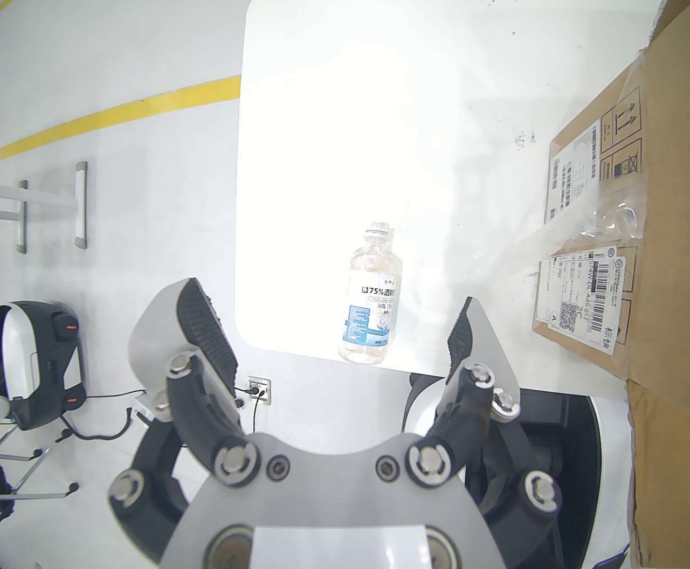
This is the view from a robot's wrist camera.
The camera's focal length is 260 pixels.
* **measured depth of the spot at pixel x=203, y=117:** 111.0 cm
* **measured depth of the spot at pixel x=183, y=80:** 112.4 cm
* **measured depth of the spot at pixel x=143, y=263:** 125.5 cm
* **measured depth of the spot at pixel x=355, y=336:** 31.7 cm
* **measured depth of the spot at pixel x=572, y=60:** 28.0 cm
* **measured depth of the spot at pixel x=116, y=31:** 122.1 cm
